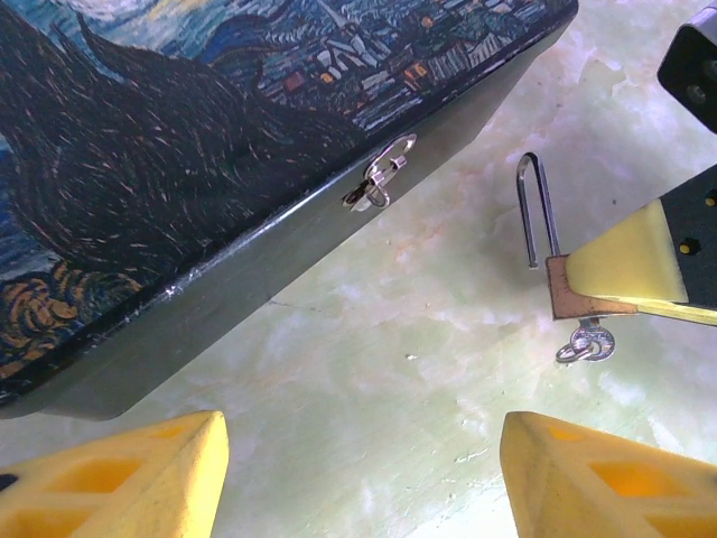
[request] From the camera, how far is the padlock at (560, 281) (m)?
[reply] The depth is 0.17 meters.
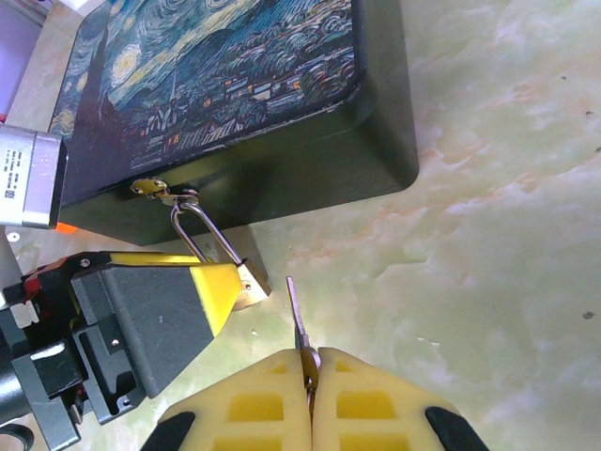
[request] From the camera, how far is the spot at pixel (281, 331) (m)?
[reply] The depth is 0.21 meters.
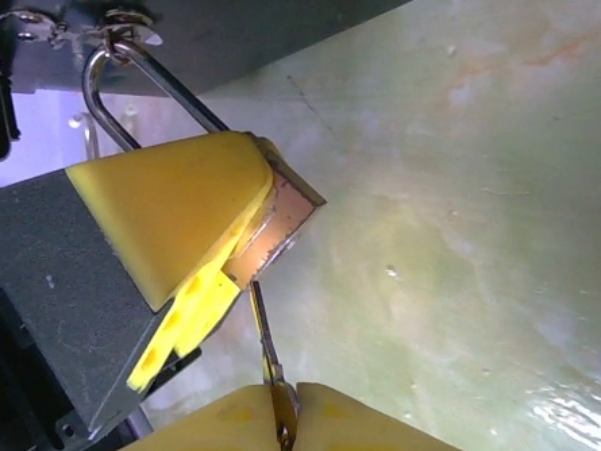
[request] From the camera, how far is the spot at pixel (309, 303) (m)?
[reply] The depth is 0.18 meters.
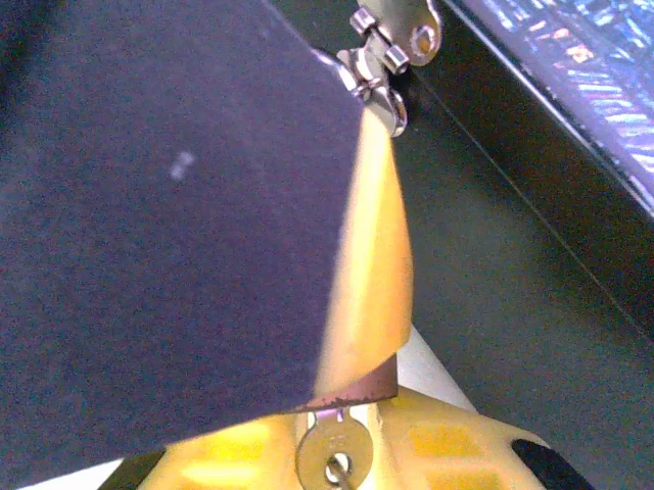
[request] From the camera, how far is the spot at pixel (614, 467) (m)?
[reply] The depth is 0.10 meters.
